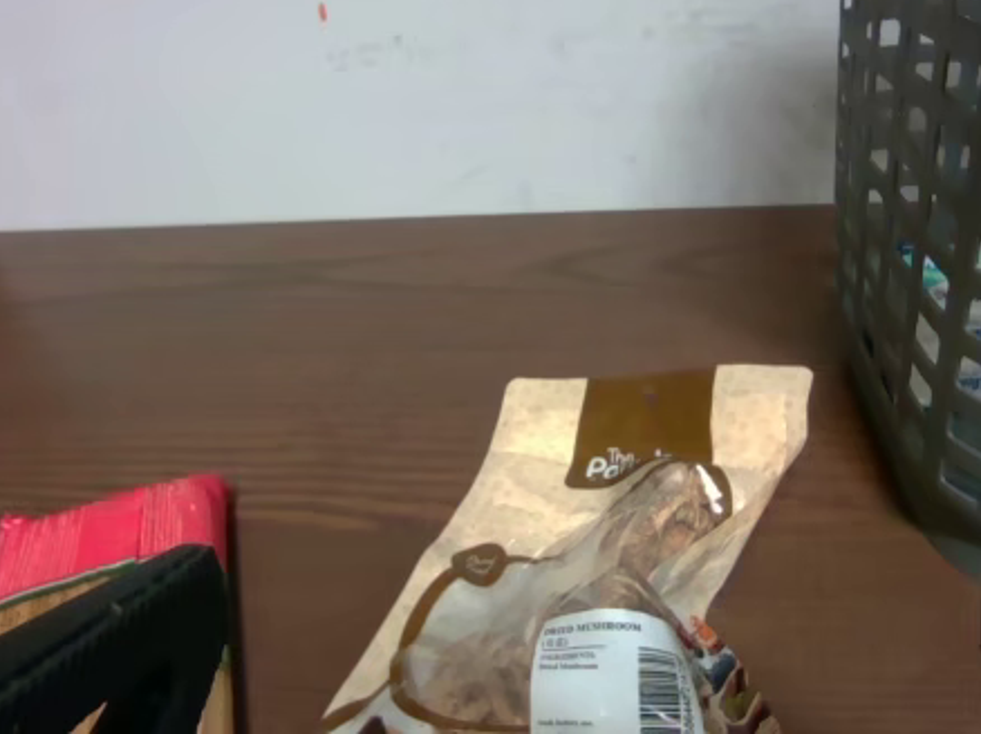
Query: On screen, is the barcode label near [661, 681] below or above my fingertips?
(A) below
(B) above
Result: A
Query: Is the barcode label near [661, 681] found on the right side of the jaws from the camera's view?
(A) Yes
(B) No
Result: A
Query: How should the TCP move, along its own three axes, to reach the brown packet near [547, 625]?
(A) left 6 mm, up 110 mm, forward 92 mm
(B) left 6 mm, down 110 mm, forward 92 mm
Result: B
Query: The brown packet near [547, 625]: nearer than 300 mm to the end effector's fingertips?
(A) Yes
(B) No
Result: A
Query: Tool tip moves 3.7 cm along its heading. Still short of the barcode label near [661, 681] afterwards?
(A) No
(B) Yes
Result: B
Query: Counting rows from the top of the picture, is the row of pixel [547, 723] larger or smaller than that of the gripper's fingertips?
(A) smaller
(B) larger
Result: B
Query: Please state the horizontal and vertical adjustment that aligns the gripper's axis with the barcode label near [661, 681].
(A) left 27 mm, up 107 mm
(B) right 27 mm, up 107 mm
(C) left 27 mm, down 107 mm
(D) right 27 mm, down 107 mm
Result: D
